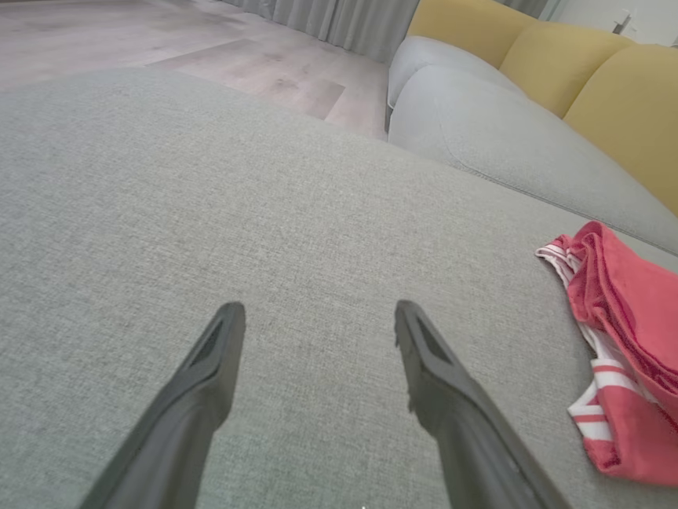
depth at the surface at 479,488 - 2.4 in
the surface at 590,372 → the surface at 348,110 length - 73.7 in
far object the surface at 216,140 vs the surface at 376,261 - the surface at 216,140
shallower of the surface at 538,120 and the surface at 348,110 - the surface at 538,120
the surface at 590,372 depth from viewpoint - 8.5 in
